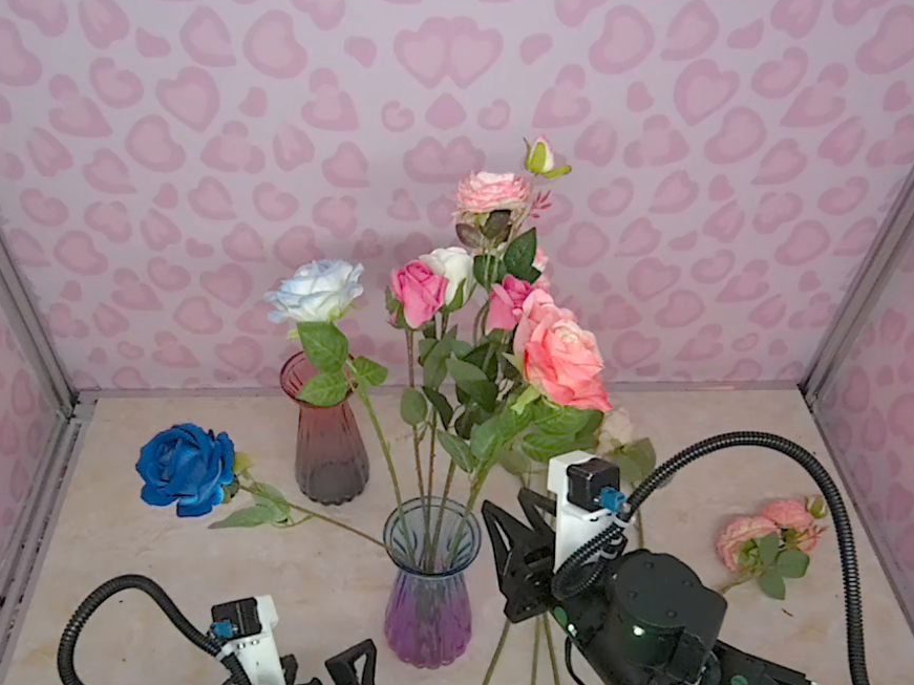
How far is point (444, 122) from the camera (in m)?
0.949
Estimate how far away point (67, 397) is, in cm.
124.8
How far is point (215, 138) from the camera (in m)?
0.960
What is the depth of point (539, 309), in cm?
66.1
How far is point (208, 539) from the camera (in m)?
1.063
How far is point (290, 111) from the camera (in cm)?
93.6
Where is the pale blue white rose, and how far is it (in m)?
(316, 294), 0.684 m
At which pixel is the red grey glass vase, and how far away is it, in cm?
(333, 459), 103.3 cm
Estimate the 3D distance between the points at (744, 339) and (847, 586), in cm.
74.9
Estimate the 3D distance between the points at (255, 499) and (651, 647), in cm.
33.3
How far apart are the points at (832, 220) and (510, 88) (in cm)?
47.8
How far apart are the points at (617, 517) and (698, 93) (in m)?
0.627
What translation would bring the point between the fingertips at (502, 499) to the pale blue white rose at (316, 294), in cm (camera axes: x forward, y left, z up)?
-0.8, 16.3, 18.0
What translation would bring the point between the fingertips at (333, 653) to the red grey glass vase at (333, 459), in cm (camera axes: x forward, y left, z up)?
28.7, 2.4, 18.3
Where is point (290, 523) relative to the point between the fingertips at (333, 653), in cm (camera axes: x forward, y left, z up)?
-7.0, 3.1, 12.8
